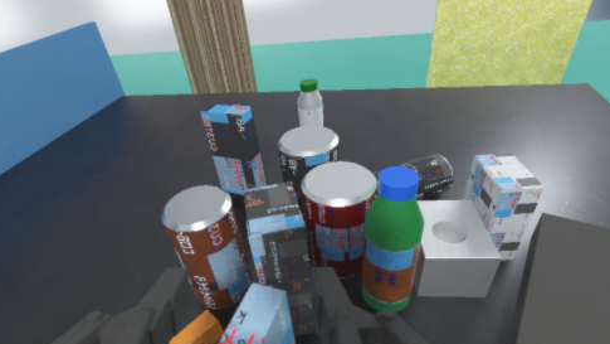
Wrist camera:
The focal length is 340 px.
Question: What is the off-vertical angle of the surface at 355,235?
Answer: 0 degrees.

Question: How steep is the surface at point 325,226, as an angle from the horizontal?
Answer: 90 degrees.

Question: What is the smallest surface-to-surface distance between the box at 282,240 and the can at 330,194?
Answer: 2.2 centimetres.

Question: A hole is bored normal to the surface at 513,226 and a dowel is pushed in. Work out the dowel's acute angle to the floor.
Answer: 0 degrees.

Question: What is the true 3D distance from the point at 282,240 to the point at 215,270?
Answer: 10.5 centimetres.

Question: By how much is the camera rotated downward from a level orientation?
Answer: 33 degrees.

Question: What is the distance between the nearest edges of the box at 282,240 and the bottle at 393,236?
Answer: 5.7 centimetres.

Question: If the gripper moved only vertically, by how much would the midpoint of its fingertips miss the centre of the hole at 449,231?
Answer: 22.1 centimetres.

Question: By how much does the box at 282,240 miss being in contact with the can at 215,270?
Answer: 1.8 centimetres.

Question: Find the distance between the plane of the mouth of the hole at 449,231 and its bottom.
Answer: 0.8 centimetres.

